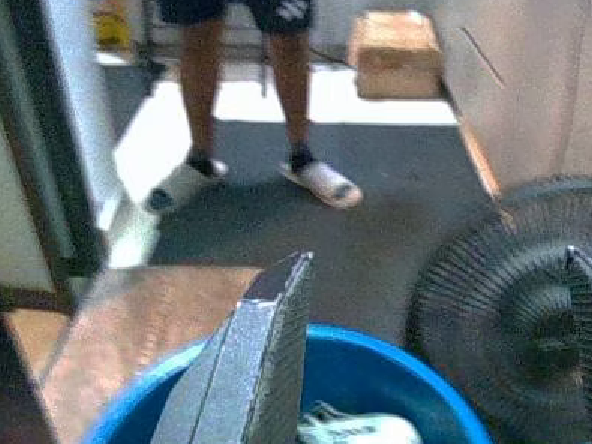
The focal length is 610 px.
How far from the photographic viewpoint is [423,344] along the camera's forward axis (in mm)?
610

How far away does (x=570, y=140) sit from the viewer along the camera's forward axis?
1111 mm

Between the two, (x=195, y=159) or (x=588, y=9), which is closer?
(x=588, y=9)

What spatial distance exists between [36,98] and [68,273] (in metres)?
0.400

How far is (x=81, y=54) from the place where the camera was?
127.9 centimetres

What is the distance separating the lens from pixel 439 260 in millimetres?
579

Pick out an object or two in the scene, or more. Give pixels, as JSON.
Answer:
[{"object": "black floor fan", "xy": [558, 288]}]

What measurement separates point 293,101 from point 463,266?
103.2cm

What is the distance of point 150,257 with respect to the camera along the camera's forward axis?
1.427 m

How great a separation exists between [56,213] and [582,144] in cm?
102.2

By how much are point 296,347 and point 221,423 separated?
0.075ft

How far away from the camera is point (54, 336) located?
1.249 metres

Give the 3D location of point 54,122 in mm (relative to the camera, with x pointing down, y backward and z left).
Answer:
(-187, -1192, 447)

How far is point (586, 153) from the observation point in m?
1.050

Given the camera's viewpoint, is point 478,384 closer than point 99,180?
Yes

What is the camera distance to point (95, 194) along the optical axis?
1.354 m

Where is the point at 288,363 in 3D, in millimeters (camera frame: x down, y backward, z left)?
(20, -89, 1)

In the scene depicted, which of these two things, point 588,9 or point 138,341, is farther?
point 138,341
